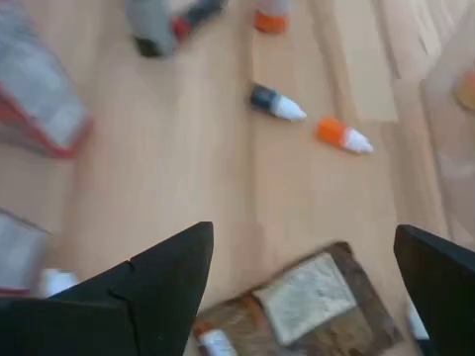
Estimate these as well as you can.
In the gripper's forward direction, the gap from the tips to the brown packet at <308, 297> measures 8.7cm.
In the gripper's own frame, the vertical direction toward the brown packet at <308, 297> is down.
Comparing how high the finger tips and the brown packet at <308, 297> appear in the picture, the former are higher.
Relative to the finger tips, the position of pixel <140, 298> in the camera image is lower.
